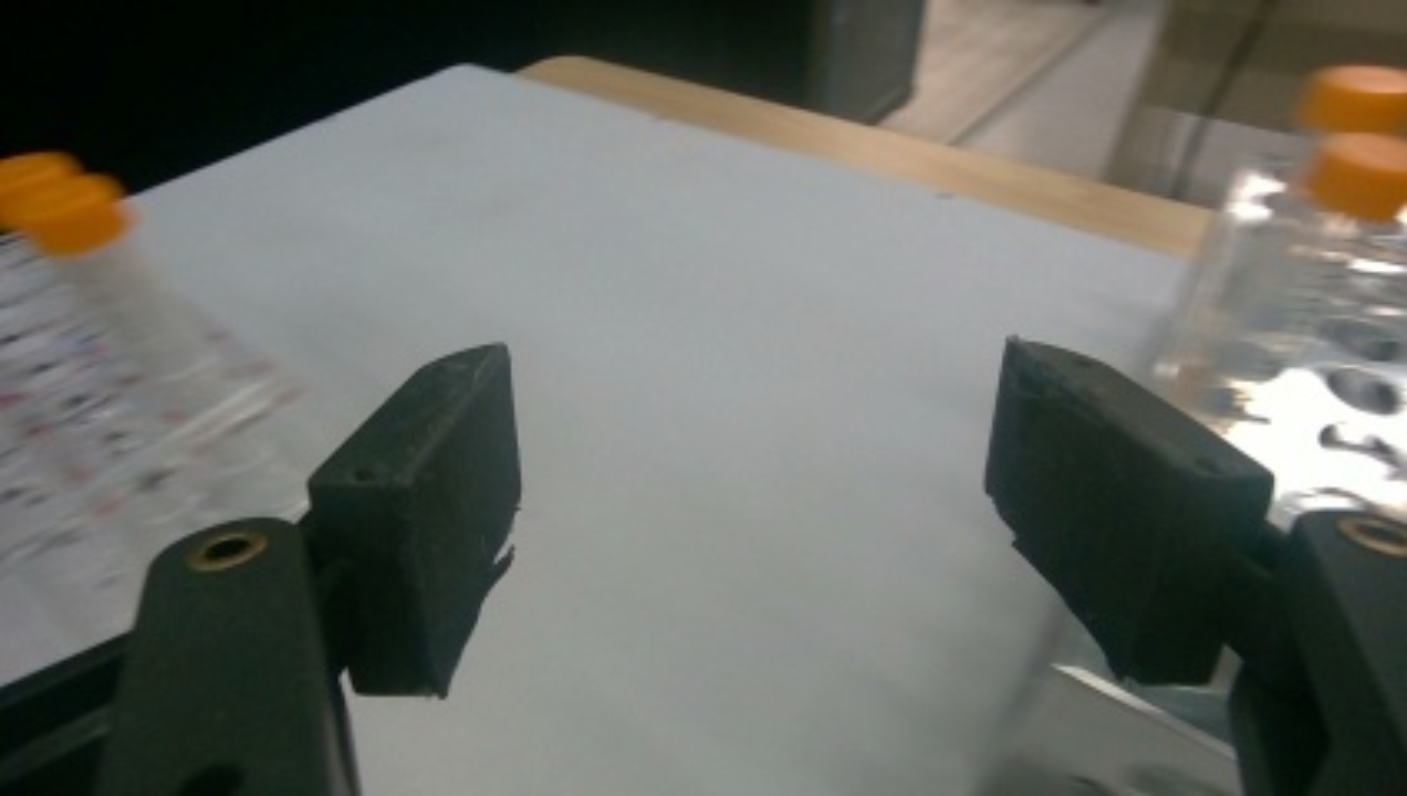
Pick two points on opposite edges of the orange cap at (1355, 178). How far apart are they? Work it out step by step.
Actual size ≈ 1.8 cm
Edge pixels: (1355, 134), (1355, 217)
Apparent size = 217 - 134 = 83 px
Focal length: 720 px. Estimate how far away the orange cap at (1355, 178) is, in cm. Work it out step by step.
Depth = focal length × actual size / apparent size = 720 × 1.8 / 83 = 15.6 cm
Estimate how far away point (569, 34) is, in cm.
119.8
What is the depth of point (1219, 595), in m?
0.072
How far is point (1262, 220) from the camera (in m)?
0.235
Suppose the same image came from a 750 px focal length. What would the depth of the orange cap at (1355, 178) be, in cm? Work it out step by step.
Depth = focal length × actual size / apparent size = 750 × 1.8 / 83 = 16.3 cm
